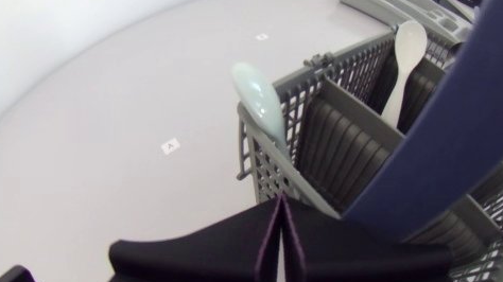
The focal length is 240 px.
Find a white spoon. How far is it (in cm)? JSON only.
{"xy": [255, 89], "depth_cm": 9.2}
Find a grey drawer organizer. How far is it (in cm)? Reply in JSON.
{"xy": [330, 91], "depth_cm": 13.5}
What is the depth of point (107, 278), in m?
0.15
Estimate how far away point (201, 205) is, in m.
0.20
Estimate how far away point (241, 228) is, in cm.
6.4
